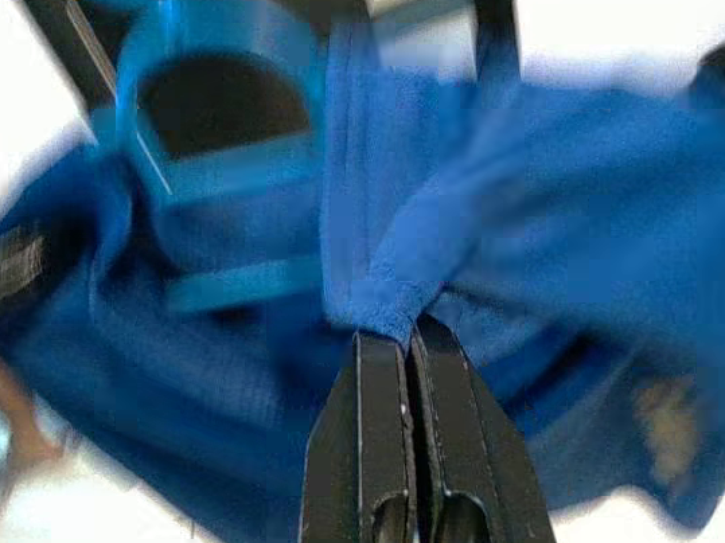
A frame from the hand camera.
Which one is more distant from the lens: point (366,163) or point (480,399)? point (366,163)
From where this photo was taken, how far away is point (527,473), in cm? 7.4
Depth estimate for point (334,262), please. (in cm) 10.7
Estimate depth: point (557,319). (in cm) 11.7
